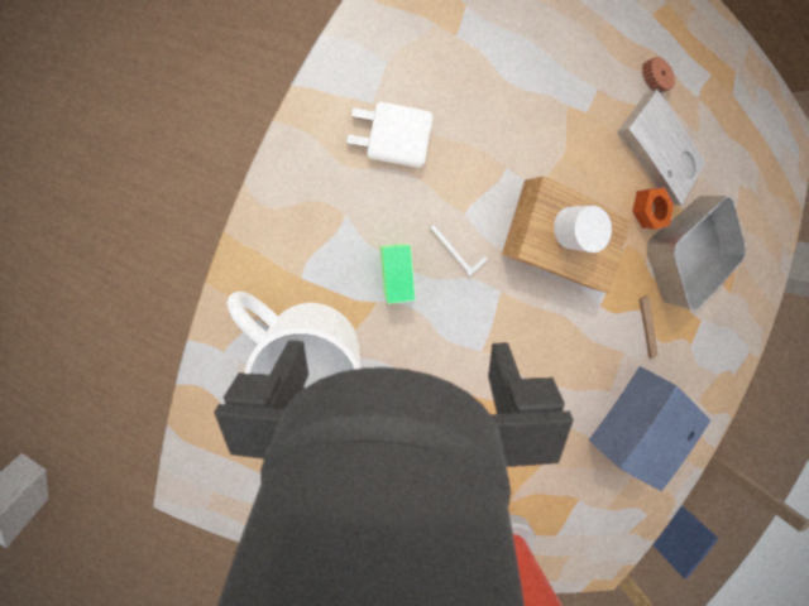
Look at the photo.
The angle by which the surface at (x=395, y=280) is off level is 0°.
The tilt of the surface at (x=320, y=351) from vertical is 90°.
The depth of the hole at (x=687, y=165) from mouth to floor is 0.005 metres.
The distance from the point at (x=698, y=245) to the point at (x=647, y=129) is 0.154 metres.
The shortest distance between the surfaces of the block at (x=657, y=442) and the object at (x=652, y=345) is 0.014 metres.
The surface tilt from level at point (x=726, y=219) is 90°.
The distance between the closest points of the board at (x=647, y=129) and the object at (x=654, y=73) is 0.011 metres.
